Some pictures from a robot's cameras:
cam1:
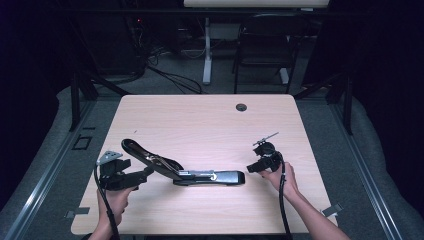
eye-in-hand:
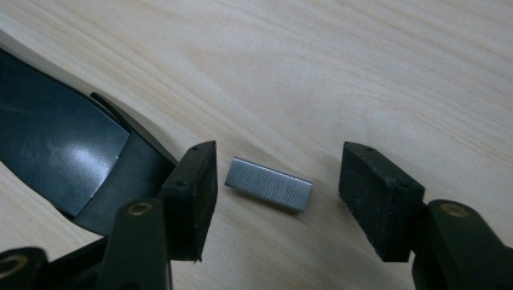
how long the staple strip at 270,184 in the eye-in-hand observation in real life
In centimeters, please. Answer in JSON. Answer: {"estimate_cm": 3.3}
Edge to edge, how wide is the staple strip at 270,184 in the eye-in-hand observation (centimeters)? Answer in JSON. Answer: {"estimate_cm": 1.2}
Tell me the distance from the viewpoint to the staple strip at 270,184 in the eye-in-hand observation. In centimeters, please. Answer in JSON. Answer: {"estimate_cm": 10.6}
